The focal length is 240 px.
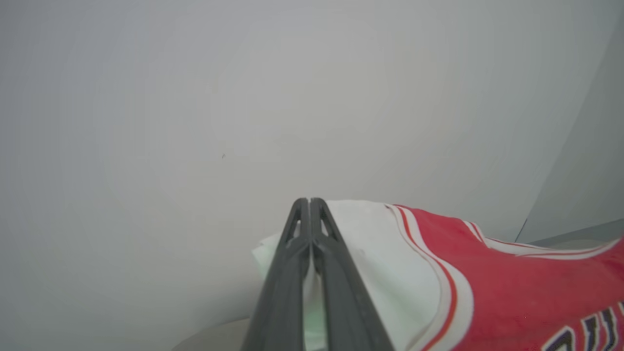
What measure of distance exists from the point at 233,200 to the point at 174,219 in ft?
0.412

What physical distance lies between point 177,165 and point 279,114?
0.685 feet

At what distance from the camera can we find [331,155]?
1.562ft

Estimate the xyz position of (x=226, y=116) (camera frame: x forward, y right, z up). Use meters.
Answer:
(0.410, -0.143, 0.090)

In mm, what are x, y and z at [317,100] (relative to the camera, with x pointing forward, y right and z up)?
(423, 11, 121)

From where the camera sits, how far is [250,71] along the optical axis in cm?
38.7

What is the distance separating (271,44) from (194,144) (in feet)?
0.704

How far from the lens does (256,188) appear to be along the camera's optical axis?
482 mm

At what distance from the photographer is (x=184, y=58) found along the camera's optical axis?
0.365 meters

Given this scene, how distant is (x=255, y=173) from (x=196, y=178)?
10.9 centimetres

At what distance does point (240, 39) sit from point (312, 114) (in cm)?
16.5

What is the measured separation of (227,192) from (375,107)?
328mm

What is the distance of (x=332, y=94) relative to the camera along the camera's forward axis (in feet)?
1.386

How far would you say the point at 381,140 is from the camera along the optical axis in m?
0.482

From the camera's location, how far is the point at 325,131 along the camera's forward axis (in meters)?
0.452

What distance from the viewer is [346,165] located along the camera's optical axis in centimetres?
49.3

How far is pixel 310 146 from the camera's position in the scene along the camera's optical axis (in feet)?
1.510

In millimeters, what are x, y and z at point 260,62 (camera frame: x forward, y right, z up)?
(383, -80, 171)
